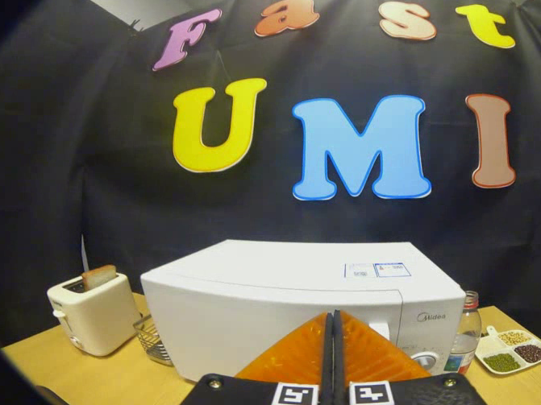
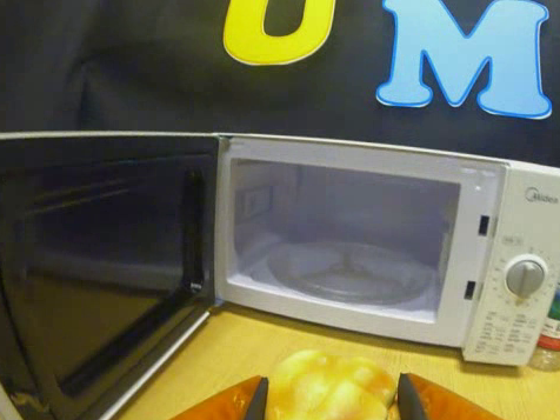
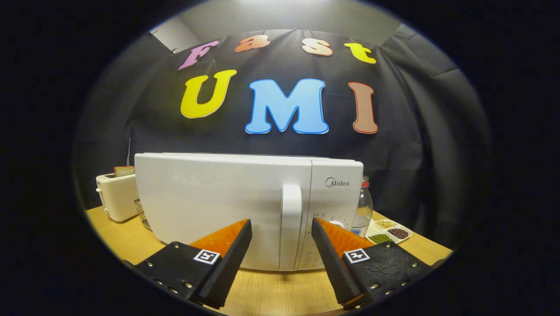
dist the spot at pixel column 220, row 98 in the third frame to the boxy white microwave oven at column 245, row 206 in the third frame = 580 mm
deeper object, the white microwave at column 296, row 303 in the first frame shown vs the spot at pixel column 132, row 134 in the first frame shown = The spot at pixel column 132, row 134 in the first frame shown
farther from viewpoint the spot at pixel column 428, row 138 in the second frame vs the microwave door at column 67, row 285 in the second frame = The spot at pixel column 428, row 138 in the second frame
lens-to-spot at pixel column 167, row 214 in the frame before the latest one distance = 374 mm
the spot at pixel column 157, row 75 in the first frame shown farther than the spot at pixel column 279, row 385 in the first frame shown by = 722 mm
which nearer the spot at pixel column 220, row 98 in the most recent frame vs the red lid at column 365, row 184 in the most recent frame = The red lid at column 365, row 184 in the most recent frame
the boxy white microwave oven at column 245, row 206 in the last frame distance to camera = 162 mm
